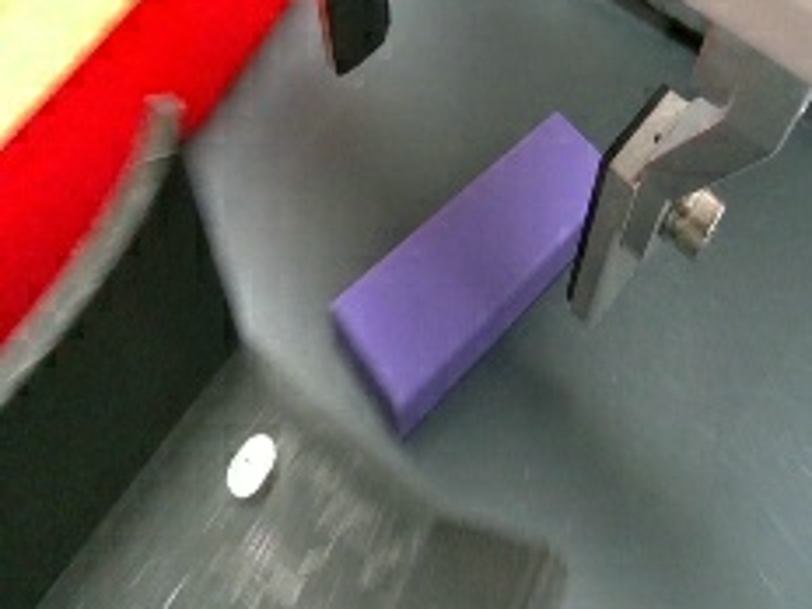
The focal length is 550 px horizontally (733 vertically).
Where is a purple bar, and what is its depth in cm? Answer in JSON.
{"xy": [439, 299], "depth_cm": 16.0}
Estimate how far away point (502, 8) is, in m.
0.257
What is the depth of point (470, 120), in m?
0.222
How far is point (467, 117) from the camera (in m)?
0.223
